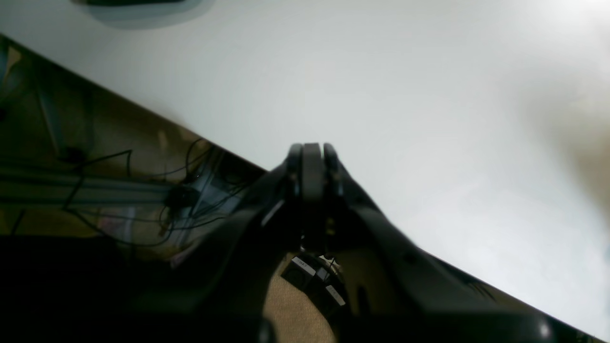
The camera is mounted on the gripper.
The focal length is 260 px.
Operator: Estimate the distance between the camera and pixel column 264, row 13. Roughly is fine. Tell me briefly.
Robot: Roughly 0.23 meters.
Operator: For my depth test, please say which of pixel column 168, row 305 and the table at column 381, row 72 is the farther object. Answer in a sentence.
Robot: It's the table at column 381, row 72.
Operator: Is the gap between the camera and pixel column 529, row 96 smaller than 0.096 meters? (Y/N)
Robot: N.
